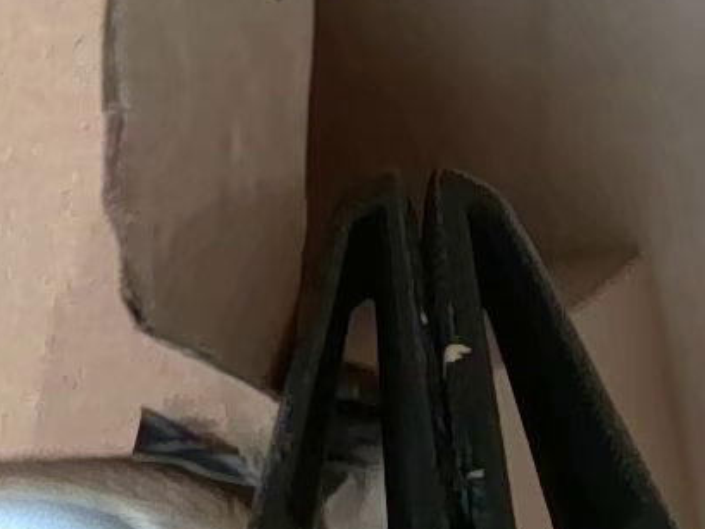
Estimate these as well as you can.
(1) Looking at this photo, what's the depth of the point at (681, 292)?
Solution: 7.7 inches.
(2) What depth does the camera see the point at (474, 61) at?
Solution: 8.0 inches.
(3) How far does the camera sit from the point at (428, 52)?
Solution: 8.2 inches.
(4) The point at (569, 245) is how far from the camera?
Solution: 8.0 inches.
